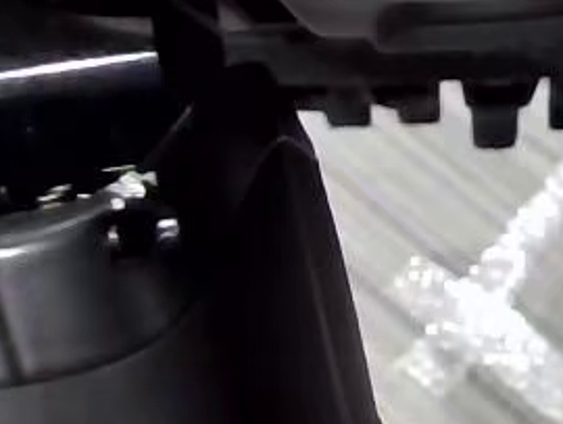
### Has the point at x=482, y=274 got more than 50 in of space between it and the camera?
no

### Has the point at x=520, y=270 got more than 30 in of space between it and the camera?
no

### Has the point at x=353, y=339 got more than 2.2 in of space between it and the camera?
yes

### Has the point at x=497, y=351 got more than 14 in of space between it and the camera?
yes

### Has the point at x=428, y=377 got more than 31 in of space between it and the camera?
no

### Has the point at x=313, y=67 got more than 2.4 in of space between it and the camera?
yes

